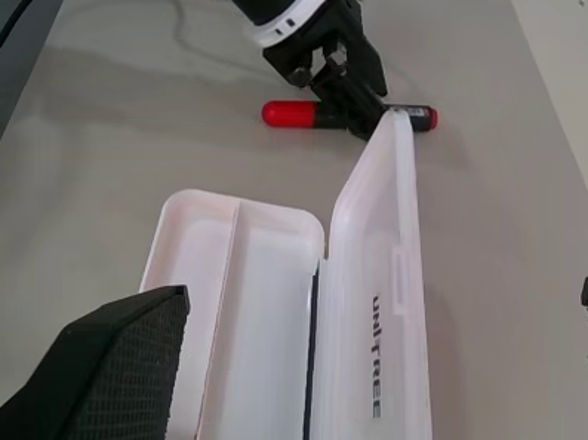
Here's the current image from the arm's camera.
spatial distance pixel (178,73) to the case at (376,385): 252 mm
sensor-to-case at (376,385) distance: 231 mm
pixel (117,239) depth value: 309 mm
